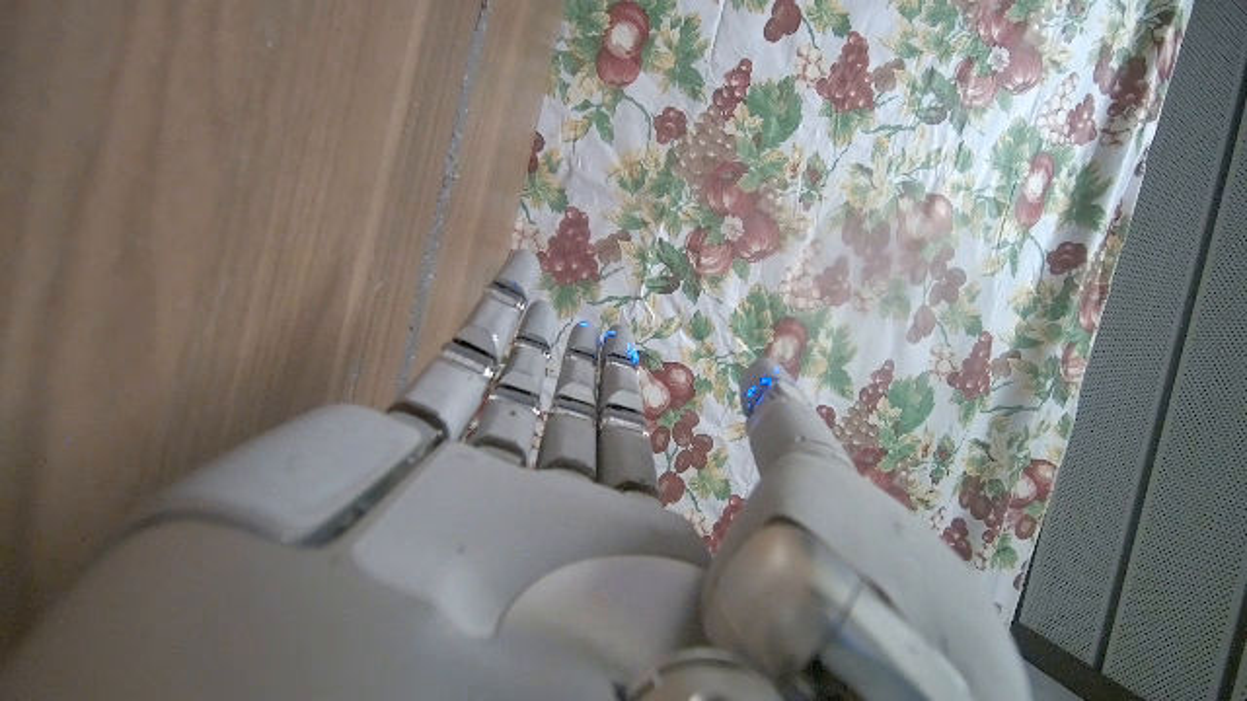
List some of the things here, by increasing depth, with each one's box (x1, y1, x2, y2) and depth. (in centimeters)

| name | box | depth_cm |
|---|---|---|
| brown wooden panel | [411, 0, 563, 370] | 37.5 |
| floral fruit-patterned curtain | [514, 0, 1190, 617] | 59.8 |

